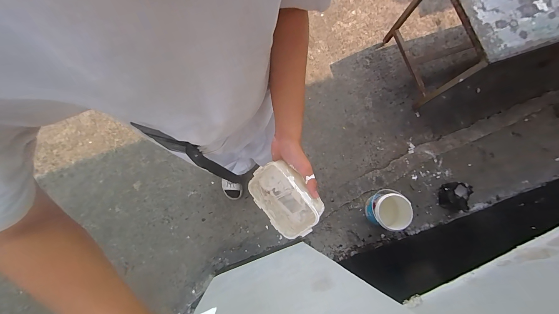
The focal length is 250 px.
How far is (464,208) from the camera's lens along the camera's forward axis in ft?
4.48

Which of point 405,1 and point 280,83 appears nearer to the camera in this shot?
point 280,83

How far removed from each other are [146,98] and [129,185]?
4.900 ft

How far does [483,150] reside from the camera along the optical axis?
153.2cm

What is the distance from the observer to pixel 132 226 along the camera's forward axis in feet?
4.75

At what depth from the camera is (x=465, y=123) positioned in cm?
157.6

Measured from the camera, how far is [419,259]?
1296mm

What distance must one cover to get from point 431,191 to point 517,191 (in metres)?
0.49

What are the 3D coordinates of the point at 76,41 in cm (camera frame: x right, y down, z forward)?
(-14.6, -8.3, 17.7)

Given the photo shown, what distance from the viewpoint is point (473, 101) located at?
157.5 cm

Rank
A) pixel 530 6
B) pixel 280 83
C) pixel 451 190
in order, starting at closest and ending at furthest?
1. pixel 280 83
2. pixel 530 6
3. pixel 451 190

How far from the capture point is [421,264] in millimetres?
1273

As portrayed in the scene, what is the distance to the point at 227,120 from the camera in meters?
0.38

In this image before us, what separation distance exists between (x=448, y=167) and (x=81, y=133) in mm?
2186

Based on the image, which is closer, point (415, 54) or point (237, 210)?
point (237, 210)

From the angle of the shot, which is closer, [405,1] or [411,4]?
[411,4]

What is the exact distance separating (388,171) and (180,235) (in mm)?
1289

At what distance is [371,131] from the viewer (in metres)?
1.53

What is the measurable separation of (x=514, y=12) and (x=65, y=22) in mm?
1549

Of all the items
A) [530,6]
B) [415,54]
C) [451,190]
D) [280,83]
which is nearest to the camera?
[280,83]

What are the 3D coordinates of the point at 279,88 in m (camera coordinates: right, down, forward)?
(0.000, -0.128, 0.459)

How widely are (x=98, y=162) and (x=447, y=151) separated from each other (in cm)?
215.6

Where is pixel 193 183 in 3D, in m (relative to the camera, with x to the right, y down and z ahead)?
(-0.516, 0.156, 1.471)
